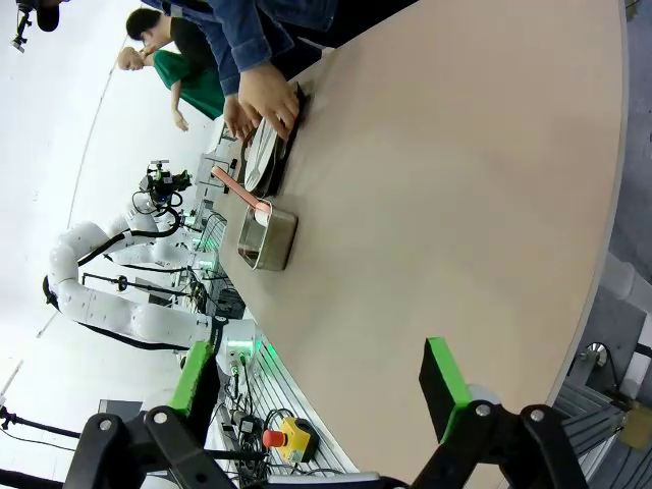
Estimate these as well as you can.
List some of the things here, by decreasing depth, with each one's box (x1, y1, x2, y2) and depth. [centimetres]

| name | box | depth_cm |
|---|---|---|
| black tray | [238, 87, 310, 199] | 84.0 |
| metal container | [237, 201, 297, 271] | 62.5 |

